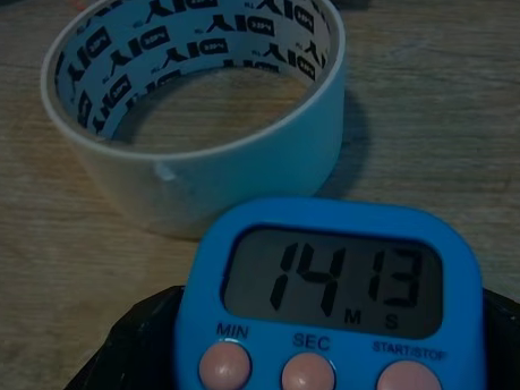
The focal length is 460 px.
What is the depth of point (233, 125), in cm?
15.2
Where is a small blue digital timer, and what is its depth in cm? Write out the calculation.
Location: (327, 332)
Edges: (178, 315), (482, 348)
Apparent span = sqrt((482 - 178)^2 + (348 - 315)^2) = 306 px
Actual span ≈ 6.0 cm
Depth = focal length * actual span / apparent span = 460 * 6.0 / 306 = 9.0 cm
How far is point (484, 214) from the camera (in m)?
0.131
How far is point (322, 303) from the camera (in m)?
0.092
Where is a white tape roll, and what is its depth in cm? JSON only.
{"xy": [142, 37], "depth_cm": 14.5}
